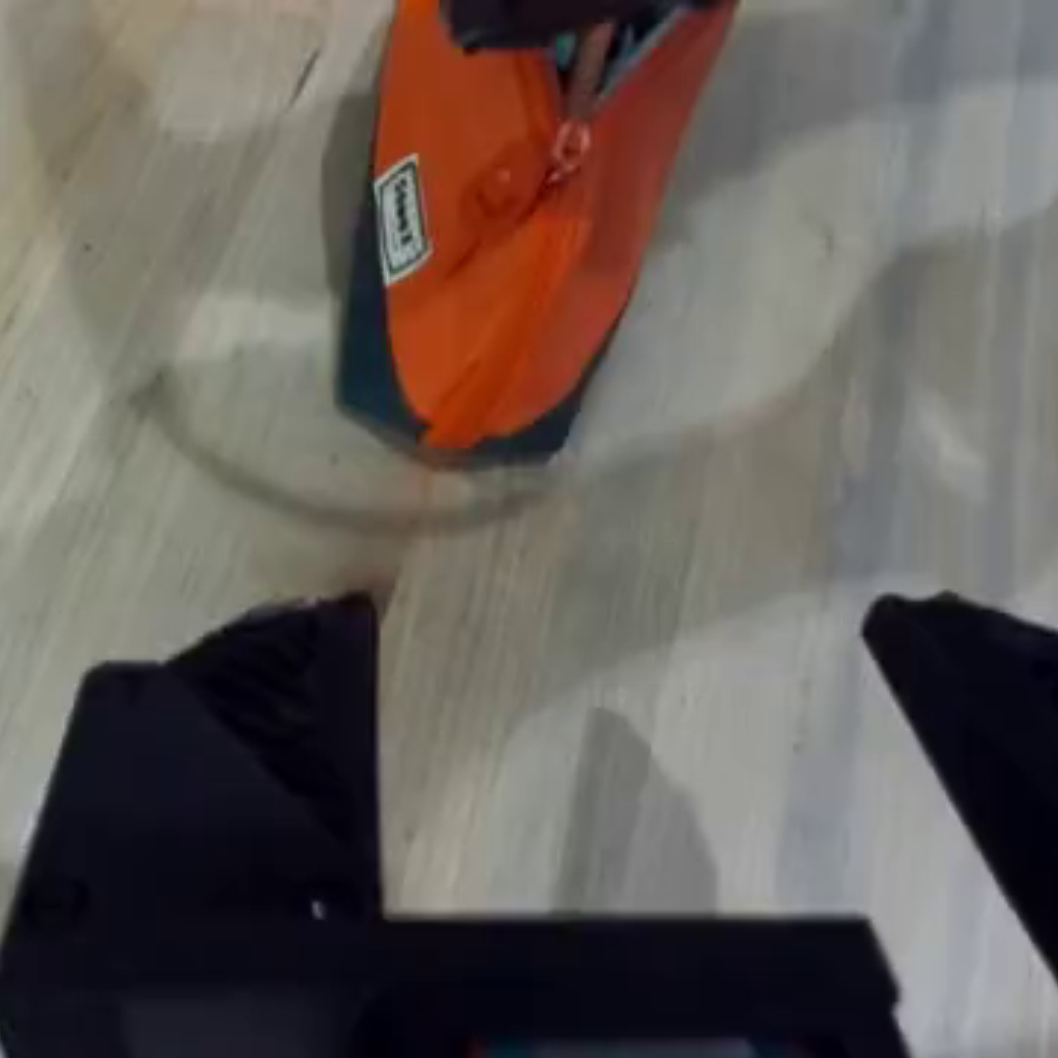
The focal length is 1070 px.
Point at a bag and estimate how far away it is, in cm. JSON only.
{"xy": [502, 251], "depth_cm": 29.3}
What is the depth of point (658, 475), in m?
0.37
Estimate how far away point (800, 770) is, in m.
0.34
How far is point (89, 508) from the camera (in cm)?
32.2
